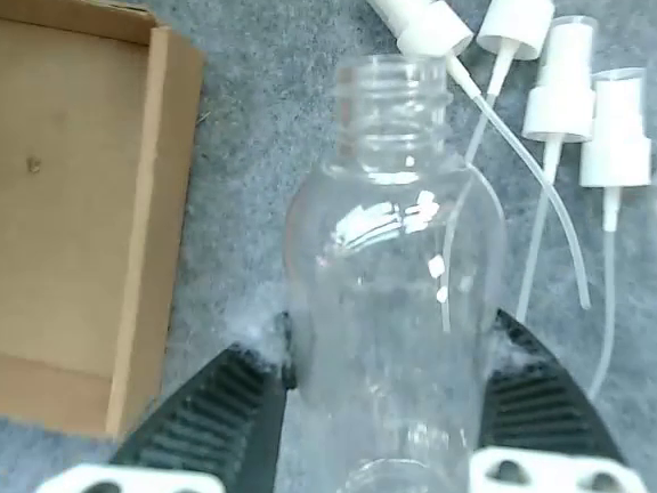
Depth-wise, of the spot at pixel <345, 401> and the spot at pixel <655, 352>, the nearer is the spot at pixel <345, 401>.
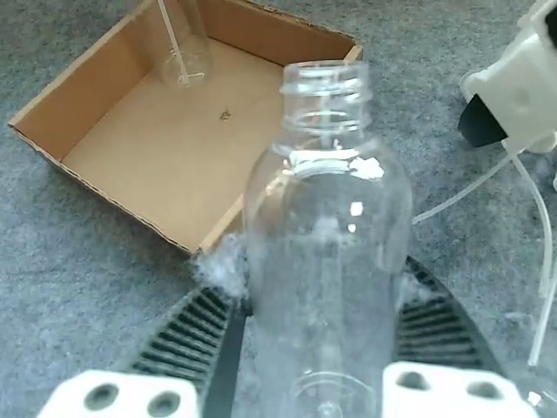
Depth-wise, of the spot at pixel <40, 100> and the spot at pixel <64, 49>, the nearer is the spot at pixel <40, 100>.
